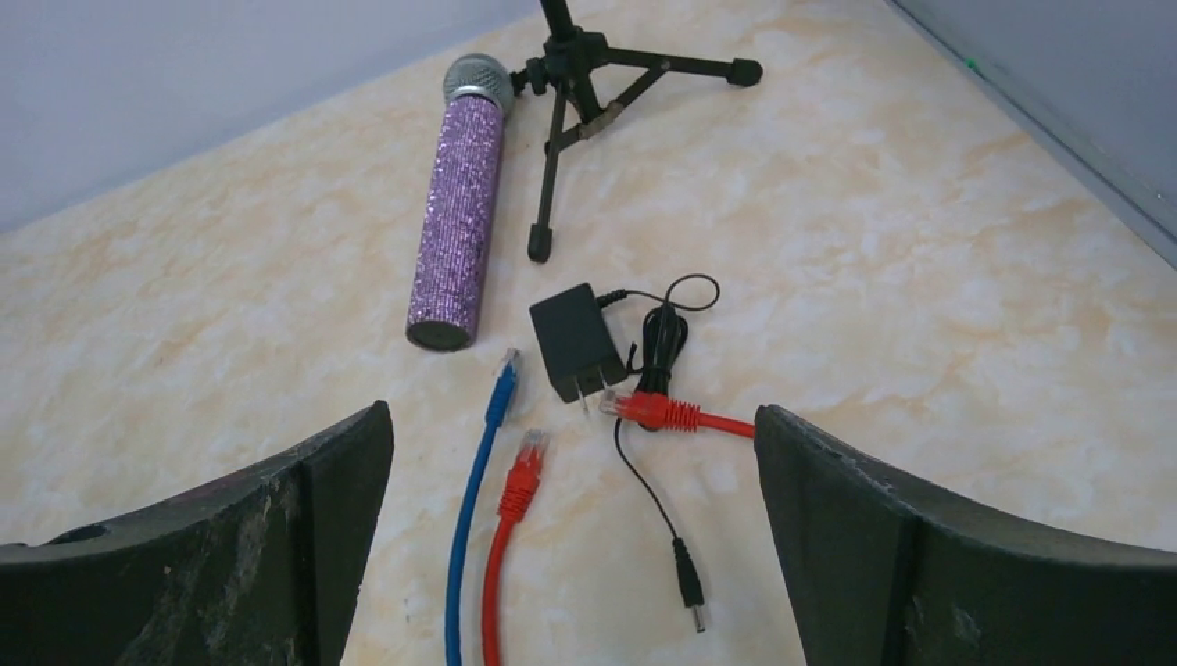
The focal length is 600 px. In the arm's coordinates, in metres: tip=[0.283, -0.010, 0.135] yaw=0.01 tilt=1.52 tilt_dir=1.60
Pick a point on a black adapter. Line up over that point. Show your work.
Black adapter: pixel (573, 340)
Going straight down, the gripper lands at: (670, 564)
Offset right in the picture ≈ -0.034 m
Offset up in the picture ≈ 0.100 m
Picture right, in the arm's axes = (cos(yaw), sin(yaw)) = (cos(0.01), sin(0.01)) = (1.000, 0.010)
Picture up, in the arm's axes = (-sin(yaw), cos(yaw)) = (-0.010, 1.000)
Move = offset right * picture right + offset up * picture up = -0.034 * (1.000, 0.010) + 0.100 * (-0.010, 1.000) = (-0.035, 0.100) m
Goal = tip + move = (0.283, -0.010) + (-0.035, 0.100) = (0.248, 0.090) m
Distance to move = sqrt((-0.035)^2 + 0.100^2) = 0.106 m
Lined up before moving (within 0.02 m)? 0.106 >= 0.02, so no
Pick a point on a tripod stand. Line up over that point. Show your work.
Tripod stand: pixel (582, 82)
Going straight down, the gripper lands at: (670, 564)
Offset right in the picture ≈ -0.020 m
Offset up in the picture ≈ 0.269 m
Picture right, in the arm's axes = (cos(yaw), sin(yaw)) = (cos(0.01), sin(0.01)) = (1.000, 0.010)
Picture up, in the arm's axes = (-sin(yaw), cos(yaw)) = (-0.010, 1.000)
Move = offset right * picture right + offset up * picture up = -0.020 * (1.000, 0.010) + 0.269 * (-0.010, 1.000) = (-0.023, 0.269) m
Goal = tip + move = (0.283, -0.010) + (-0.023, 0.269) = (0.260, 0.259) m
Distance to move = sqrt((-0.023)^2 + 0.269^2) = 0.270 m
Lined up before moving (within 0.02 m)? 0.270 >= 0.02, so no
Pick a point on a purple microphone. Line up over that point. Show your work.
Purple microphone: pixel (460, 208)
Going straight down, the gripper lands at: (670, 564)
Offset right in the picture ≈ -0.102 m
Offset up in the picture ≈ 0.202 m
Picture right, in the arm's axes = (cos(yaw), sin(yaw)) = (cos(0.01), sin(0.01)) = (1.000, 0.010)
Picture up, in the arm's axes = (-sin(yaw), cos(yaw)) = (-0.010, 1.000)
Move = offset right * picture right + offset up * picture up = -0.102 * (1.000, 0.010) + 0.202 * (-0.010, 1.000) = (-0.104, 0.201) m
Goal = tip + move = (0.283, -0.010) + (-0.104, 0.201) = (0.179, 0.191) m
Distance to move = sqrt((-0.104)^2 + 0.201^2) = 0.226 m
Lined up before moving (within 0.02 m)? 0.226 >= 0.02, so no
